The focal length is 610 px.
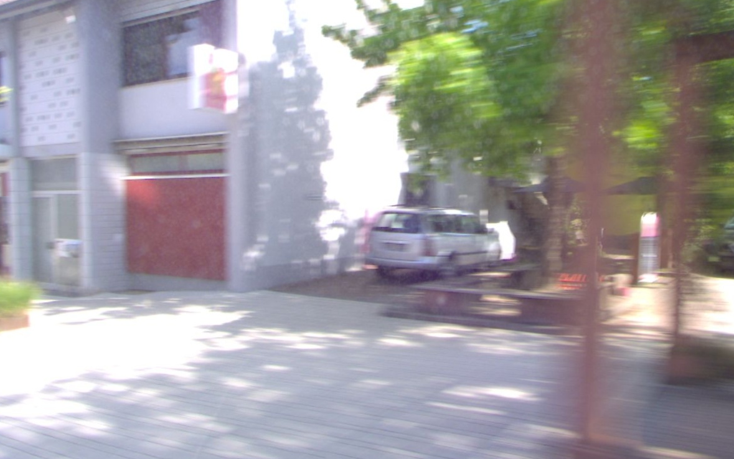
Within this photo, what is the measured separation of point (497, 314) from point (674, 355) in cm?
334

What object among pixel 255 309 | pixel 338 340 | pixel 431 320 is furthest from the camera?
pixel 255 309

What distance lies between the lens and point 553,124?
8703 millimetres

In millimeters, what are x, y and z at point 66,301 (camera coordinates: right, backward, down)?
(-5555, -11925, 1294)

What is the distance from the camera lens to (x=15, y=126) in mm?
14896

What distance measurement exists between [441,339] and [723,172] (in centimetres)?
1654

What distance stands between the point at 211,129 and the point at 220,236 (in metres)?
1.91

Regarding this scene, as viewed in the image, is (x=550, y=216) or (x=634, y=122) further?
(x=550, y=216)

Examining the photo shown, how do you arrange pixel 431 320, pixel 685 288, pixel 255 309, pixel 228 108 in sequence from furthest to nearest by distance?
pixel 685 288, pixel 228 108, pixel 255 309, pixel 431 320

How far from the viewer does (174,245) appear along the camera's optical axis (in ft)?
41.9

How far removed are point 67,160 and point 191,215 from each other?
311 centimetres

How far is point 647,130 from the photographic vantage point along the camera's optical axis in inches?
210

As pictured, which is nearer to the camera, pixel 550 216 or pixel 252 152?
pixel 252 152

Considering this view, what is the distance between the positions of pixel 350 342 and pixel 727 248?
1149cm

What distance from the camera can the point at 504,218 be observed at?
3.23 m

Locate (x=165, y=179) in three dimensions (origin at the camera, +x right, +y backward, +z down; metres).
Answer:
(-4.04, -12.80, -0.97)

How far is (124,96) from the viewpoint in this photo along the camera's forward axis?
1351 cm

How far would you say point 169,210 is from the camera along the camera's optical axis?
41.9 feet

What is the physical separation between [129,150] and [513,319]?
11.6m

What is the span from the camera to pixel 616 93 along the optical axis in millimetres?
5224

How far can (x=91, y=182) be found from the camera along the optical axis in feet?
44.7

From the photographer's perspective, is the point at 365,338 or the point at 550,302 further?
the point at 550,302

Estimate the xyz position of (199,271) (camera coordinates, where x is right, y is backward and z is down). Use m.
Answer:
(-3.25, -12.32, 0.79)
